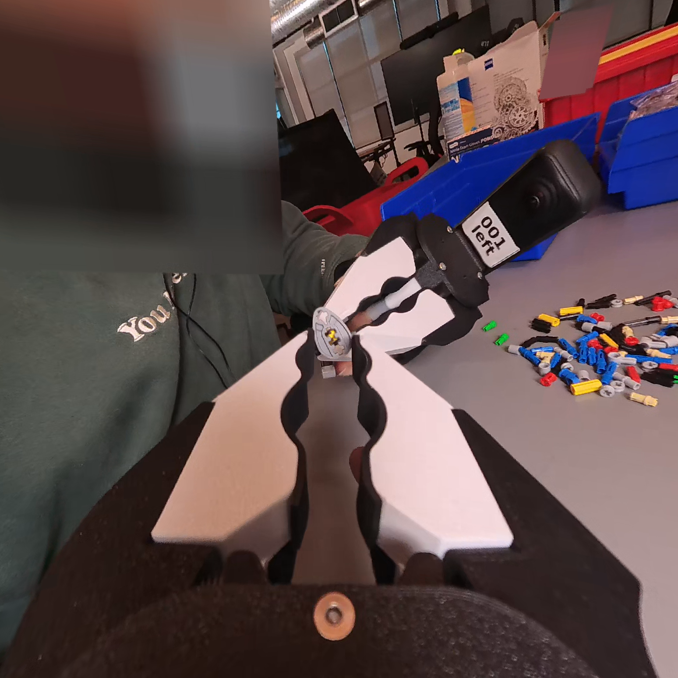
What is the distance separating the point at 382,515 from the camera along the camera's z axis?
0.221 feet

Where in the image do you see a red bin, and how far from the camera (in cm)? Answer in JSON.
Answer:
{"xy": [644, 71], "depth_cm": 58.3}

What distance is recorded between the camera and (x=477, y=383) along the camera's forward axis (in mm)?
280

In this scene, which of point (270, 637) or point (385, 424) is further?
point (385, 424)

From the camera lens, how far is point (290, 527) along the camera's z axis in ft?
0.228

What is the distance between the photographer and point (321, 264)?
1.328 ft

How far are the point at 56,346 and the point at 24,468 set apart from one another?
7.6cm

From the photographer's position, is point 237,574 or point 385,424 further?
point 385,424

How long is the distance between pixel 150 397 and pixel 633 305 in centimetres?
40.2

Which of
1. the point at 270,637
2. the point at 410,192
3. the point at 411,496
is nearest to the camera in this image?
the point at 270,637

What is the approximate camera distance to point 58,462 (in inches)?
8.59

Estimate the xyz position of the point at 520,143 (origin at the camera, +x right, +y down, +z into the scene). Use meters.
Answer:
(0.297, -0.315, 0.611)

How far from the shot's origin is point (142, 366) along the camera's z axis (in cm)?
26.8

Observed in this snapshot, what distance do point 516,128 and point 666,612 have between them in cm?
73.1

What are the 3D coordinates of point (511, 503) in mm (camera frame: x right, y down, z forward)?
(34, 33, 67)

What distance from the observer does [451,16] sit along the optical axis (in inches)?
201.13

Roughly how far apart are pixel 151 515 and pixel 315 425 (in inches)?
9.65

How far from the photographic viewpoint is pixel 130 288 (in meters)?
0.274

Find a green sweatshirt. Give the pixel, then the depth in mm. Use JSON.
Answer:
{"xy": [30, 380], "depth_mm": 211}
